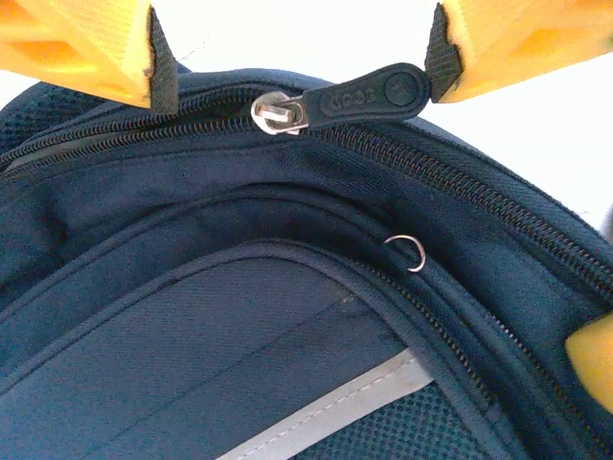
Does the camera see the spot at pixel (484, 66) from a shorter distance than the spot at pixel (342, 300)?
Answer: yes
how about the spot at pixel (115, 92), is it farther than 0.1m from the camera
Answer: no
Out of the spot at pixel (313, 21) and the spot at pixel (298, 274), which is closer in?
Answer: The closer one is the spot at pixel (298, 274).
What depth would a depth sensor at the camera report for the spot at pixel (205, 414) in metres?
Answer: The camera is 0.117m from the spot at pixel (205, 414).
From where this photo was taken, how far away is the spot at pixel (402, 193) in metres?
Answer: I'd say 0.117m.
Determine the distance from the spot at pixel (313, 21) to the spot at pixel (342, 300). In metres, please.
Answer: Around 0.134m, point to point.
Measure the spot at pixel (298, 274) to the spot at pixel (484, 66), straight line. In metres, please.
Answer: About 0.071m, straight-line.
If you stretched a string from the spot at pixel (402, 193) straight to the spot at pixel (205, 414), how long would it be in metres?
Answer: approx 0.093m
